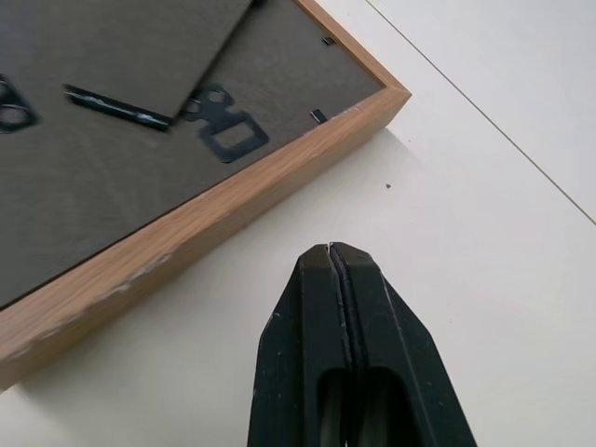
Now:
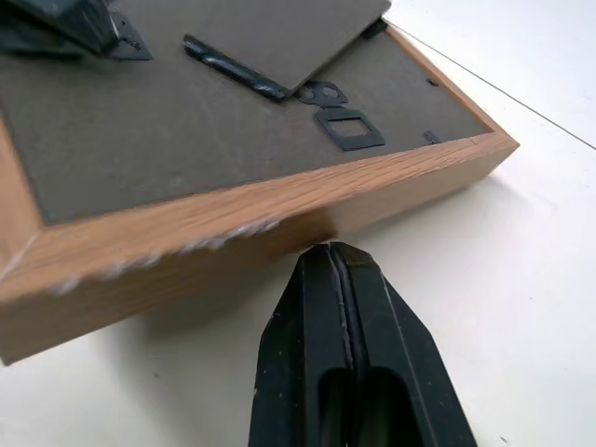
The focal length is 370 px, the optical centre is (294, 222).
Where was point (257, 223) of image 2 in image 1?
moved
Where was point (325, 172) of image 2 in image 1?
moved
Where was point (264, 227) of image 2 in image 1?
moved
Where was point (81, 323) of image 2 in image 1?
on the gripper
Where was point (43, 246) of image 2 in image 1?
out of view
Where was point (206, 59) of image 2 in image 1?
moved
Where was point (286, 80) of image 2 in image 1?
moved
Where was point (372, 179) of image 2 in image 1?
moved
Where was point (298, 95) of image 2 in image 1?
moved
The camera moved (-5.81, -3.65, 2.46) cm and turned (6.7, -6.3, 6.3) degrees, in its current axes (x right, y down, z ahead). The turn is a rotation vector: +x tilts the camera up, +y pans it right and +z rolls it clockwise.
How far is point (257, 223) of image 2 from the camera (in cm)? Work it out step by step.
Same point in image 1: it moved, so can't triangulate
Depth: about 7.0 cm
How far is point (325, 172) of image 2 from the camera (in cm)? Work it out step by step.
Same point in image 1: it moved, so can't triangulate
Depth: about 8.6 cm
